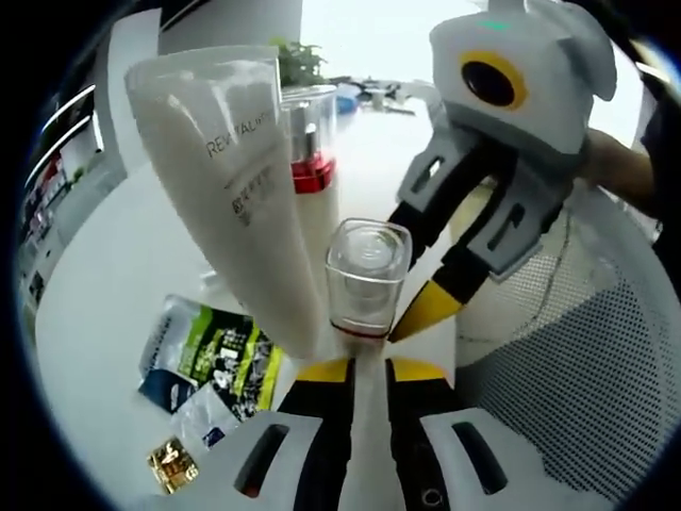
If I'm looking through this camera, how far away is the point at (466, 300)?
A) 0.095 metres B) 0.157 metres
A) 0.095 metres

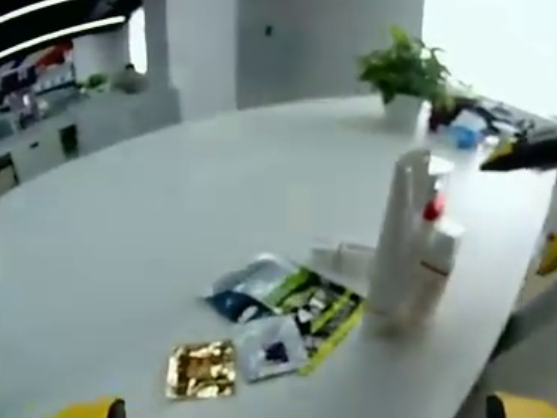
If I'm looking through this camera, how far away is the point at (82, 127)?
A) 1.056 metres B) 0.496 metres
A) 1.056 metres

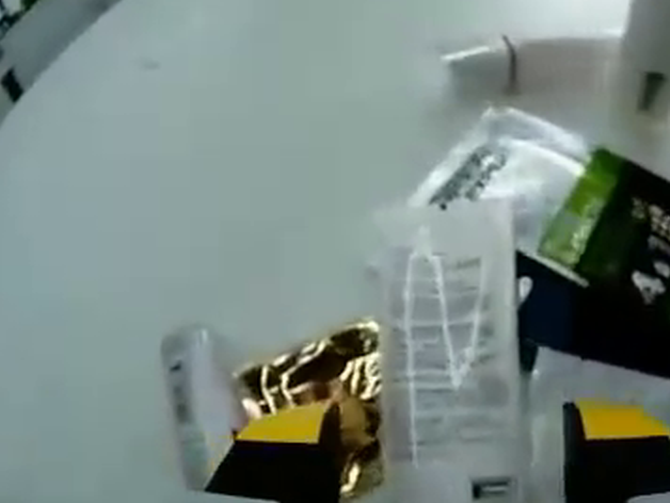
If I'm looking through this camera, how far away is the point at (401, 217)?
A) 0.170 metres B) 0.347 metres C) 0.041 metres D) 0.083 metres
A) 0.170 metres

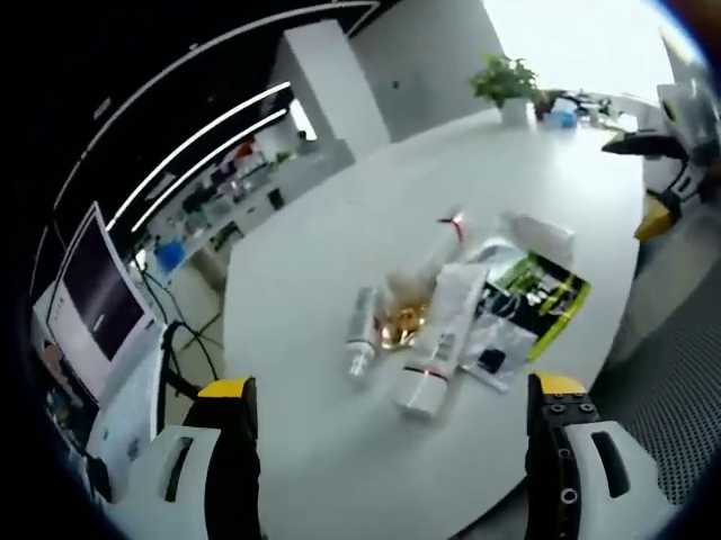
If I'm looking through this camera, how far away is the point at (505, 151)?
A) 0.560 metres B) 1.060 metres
A) 0.560 metres

